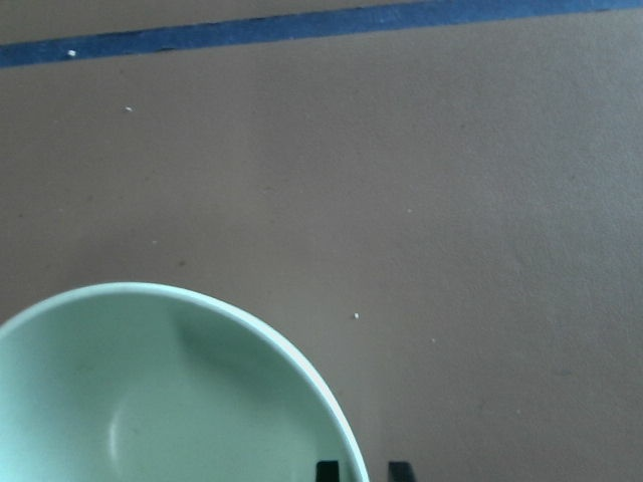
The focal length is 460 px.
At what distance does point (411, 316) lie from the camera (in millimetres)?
178

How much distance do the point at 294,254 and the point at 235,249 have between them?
0.02m

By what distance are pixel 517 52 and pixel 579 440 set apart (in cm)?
14.6

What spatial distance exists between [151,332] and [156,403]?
0.03 m

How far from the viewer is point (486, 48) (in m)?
0.18

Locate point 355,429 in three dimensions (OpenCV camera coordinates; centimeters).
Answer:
(1.2, 7.3, 17.9)

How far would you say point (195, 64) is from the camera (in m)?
0.19

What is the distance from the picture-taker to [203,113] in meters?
0.19

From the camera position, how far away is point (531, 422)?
0.17 metres

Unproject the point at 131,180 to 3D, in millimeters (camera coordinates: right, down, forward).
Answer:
(-79, -24, 191)

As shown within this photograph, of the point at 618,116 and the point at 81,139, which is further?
the point at 81,139

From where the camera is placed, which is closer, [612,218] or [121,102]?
[612,218]

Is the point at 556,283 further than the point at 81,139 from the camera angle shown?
No

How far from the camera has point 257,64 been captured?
0.19m

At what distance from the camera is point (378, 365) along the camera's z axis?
179 millimetres

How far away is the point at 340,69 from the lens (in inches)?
7.18

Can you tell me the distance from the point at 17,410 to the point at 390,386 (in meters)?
0.13

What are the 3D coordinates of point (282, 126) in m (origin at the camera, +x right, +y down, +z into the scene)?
(-0.016, -0.045, 0.184)

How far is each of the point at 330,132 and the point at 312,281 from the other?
59 millimetres

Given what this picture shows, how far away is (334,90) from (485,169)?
2.59 inches

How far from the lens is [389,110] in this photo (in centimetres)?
18.0
